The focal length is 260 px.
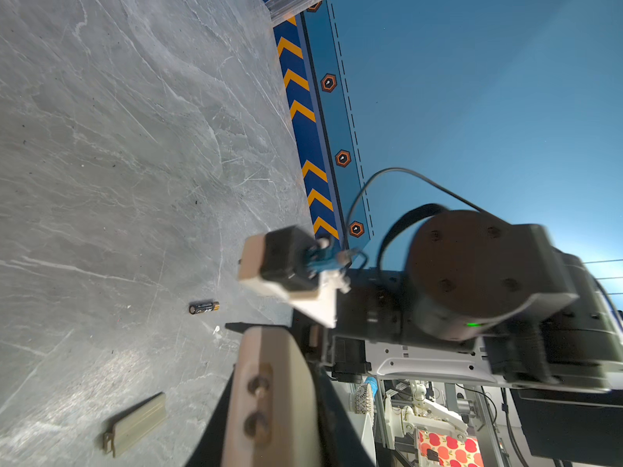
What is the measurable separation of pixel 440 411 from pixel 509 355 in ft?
4.194

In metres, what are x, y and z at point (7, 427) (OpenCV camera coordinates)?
(-0.189, 0.114, 0.141)

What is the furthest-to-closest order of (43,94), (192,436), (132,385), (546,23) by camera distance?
(546,23) → (192,436) → (132,385) → (43,94)

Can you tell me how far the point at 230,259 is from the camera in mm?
377

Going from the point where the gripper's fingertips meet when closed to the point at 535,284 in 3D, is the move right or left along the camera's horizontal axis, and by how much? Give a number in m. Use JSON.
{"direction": "right", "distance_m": 0.122}

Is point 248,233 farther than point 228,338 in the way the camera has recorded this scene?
Yes

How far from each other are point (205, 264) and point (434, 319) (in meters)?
0.263

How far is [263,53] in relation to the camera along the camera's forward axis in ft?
1.934

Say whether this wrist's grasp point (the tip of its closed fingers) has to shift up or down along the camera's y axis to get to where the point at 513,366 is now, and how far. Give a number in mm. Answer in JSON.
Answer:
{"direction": "down", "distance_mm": 35}

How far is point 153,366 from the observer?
240 millimetres

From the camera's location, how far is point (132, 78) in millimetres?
254

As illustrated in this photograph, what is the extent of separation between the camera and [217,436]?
0.061 m

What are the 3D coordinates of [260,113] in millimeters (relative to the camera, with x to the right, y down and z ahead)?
(-110, -235, 536)

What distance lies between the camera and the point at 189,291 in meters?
0.294

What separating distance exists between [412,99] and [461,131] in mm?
138

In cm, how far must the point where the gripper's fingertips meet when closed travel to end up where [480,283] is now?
11.6

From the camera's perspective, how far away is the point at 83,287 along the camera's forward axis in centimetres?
18.9

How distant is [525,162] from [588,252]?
23.2cm

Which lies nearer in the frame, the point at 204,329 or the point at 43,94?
the point at 43,94

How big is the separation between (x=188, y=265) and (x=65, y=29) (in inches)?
9.20

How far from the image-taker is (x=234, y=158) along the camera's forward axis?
1.376ft

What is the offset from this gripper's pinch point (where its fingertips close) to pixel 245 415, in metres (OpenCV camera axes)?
(-0.002, -0.011, -0.036)

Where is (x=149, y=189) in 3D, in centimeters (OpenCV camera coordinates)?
(-17.3, -4.4, 25.8)

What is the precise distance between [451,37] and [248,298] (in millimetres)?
712

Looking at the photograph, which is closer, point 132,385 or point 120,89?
point 132,385

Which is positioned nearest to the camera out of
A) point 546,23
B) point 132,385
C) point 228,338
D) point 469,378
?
point 132,385

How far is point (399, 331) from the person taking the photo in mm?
220
